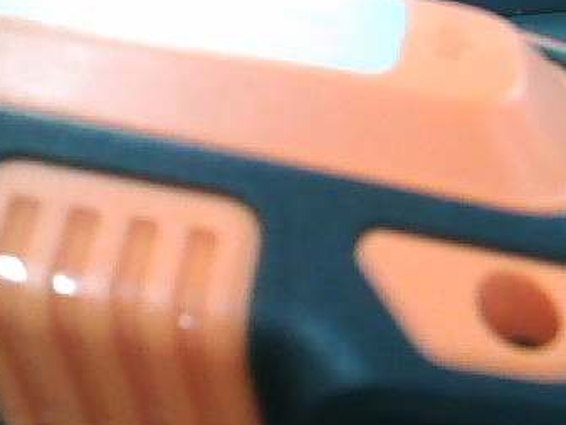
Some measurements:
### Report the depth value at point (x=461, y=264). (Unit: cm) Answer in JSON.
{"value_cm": 6.1}

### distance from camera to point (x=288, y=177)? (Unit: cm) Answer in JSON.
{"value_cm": 6.3}

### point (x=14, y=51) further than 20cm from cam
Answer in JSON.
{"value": false}

